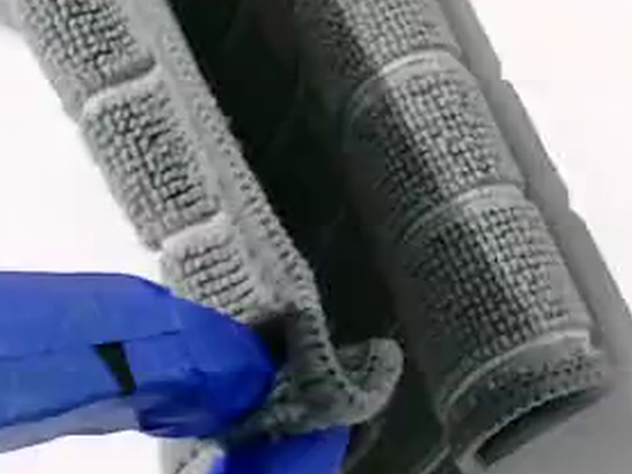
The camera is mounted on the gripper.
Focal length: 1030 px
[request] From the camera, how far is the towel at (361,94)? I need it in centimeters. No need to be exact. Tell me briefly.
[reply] The depth of the towel at (361,94) is 15 cm.
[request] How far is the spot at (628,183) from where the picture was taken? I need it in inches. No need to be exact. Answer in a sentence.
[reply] In camera coordinates, the spot at (628,183) has a depth of 6 in.
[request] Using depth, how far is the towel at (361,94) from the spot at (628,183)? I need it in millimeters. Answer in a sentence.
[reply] The vector from the towel at (361,94) to the spot at (628,183) has a length of 43 mm.
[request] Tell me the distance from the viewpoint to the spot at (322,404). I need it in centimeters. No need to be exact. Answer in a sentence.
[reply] The camera is separated from the spot at (322,404) by 13 cm.
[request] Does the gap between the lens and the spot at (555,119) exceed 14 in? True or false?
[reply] false
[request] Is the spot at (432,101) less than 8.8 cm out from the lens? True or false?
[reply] false
